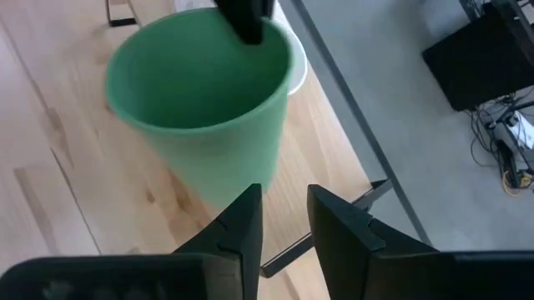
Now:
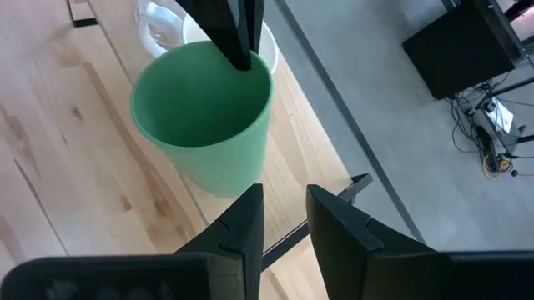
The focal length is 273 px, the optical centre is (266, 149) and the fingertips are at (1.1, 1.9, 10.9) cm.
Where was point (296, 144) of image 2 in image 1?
[319, 147]
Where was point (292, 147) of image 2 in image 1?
[315, 150]
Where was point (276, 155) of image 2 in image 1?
[299, 157]
